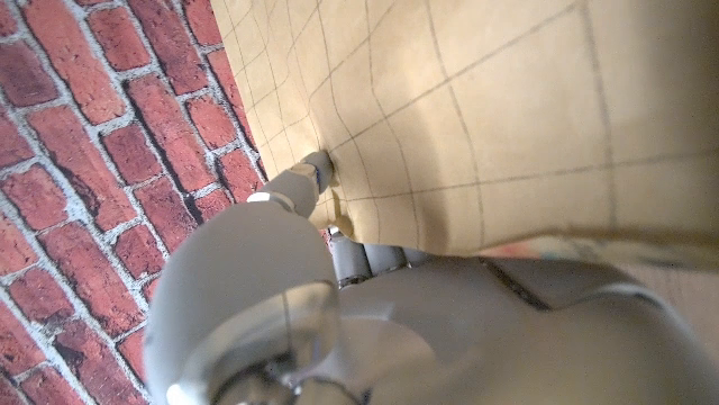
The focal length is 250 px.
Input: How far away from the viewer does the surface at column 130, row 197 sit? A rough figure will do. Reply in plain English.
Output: 42 centimeters or so.
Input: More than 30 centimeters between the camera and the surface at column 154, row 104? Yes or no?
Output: yes
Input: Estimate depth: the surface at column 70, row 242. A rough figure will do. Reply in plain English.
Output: Maybe 40 centimeters.
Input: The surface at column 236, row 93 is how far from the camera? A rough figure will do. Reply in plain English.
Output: I'd say 46 centimeters.
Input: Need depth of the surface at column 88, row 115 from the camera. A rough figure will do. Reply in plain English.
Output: The camera is 39 centimeters from the surface at column 88, row 115.
